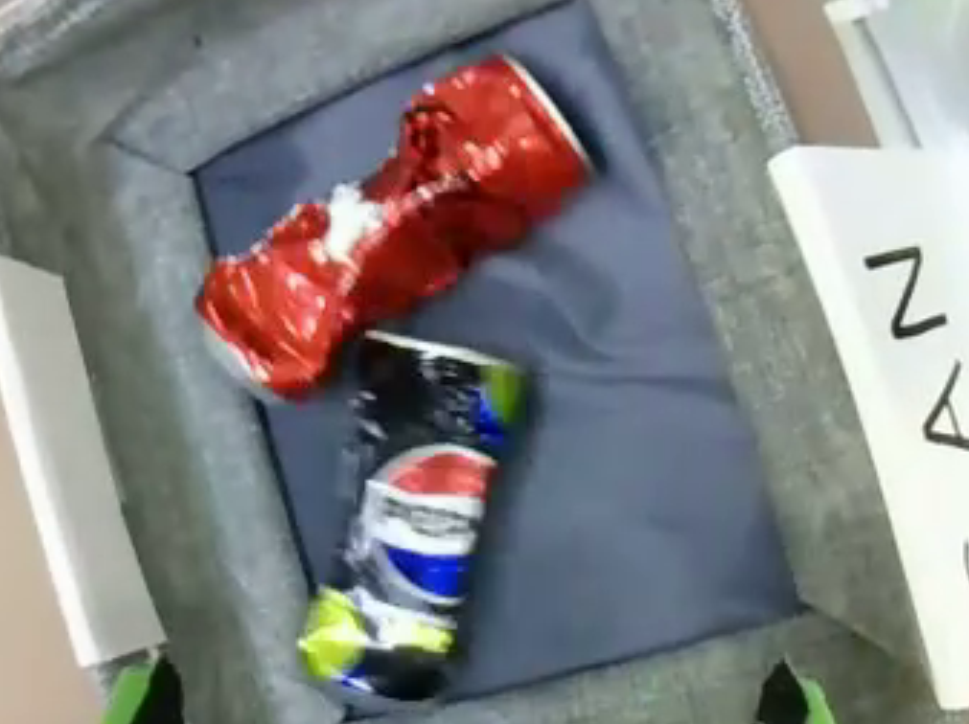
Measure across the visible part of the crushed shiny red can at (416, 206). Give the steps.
Actual size ≈ 12.9 cm
Opposite edges: (223, 355), (549, 104)
Apparent size = sqrt((549 - 223)^2 + (355 - 104)^2) = 411 px
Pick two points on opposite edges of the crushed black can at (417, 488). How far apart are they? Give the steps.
Actual size ≈ 11.3 cm
Opposite edges: (375, 701), (446, 346)
Apparent size = sqrt((446 - 375)^2 + (701 - 346)^2) = 362 px
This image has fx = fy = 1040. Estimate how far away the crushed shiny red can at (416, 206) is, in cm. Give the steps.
Depth = focal length * actual size / apparent size = 1040 * 12.9 / 411 = 32.6 cm
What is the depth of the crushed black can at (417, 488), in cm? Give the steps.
Depth = focal length * actual size / apparent size = 1040 * 11.3 / 362 = 32.5 cm
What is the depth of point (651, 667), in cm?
31.7
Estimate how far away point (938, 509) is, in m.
0.210
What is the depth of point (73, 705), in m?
0.410
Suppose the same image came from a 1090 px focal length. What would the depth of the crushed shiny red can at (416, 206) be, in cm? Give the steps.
Depth = focal length * actual size / apparent size = 1090 * 12.9 / 411 = 34.2 cm
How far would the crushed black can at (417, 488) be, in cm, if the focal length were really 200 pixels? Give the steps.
Depth = focal length * actual size / apparent size = 200 * 11.3 / 362 = 6.2 cm
